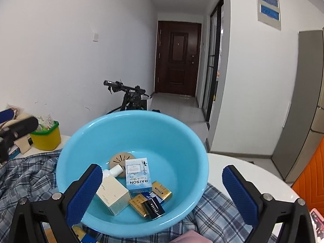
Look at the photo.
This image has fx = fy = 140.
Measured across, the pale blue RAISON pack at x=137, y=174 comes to 6 centimeters.
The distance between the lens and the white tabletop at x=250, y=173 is 39 centimeters.
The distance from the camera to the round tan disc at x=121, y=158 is 37 centimeters.
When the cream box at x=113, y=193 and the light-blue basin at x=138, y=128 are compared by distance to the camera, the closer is the cream box.
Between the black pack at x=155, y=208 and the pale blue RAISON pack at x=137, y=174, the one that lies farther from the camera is the pale blue RAISON pack.
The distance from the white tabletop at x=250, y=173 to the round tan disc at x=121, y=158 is 41 centimeters.
